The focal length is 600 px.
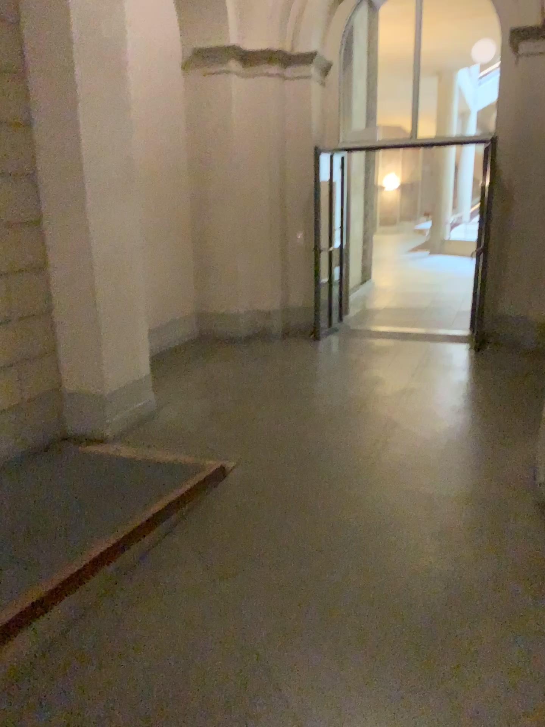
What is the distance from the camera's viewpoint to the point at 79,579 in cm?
233

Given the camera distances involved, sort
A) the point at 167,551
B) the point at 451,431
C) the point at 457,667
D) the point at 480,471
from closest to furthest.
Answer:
1. the point at 457,667
2. the point at 167,551
3. the point at 480,471
4. the point at 451,431

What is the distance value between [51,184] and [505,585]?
3320mm

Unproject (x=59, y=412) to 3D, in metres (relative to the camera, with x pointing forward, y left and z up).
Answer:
(4.07, 1.44, -0.34)

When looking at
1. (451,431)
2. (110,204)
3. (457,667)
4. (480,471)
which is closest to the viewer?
(457,667)

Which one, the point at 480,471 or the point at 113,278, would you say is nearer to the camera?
the point at 480,471

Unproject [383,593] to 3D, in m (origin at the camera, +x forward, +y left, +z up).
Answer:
(2.47, -0.45, -0.95)

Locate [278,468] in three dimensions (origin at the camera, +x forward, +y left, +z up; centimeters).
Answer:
(364, -3, -65)

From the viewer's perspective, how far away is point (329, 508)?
316 cm

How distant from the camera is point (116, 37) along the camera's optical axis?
3682mm

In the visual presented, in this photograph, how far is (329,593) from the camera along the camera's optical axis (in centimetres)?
248

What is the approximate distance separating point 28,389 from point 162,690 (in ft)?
7.68

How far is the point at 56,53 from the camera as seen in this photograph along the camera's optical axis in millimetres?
3566

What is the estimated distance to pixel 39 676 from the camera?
2061mm

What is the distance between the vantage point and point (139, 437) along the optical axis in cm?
415

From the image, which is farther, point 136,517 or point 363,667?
point 136,517

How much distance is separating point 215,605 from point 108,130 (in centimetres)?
289

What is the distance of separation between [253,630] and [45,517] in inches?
49.2

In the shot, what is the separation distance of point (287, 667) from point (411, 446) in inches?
83.1

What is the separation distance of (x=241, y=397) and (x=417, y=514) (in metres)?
2.16

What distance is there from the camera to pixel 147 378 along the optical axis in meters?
4.58

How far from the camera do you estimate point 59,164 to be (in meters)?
3.71
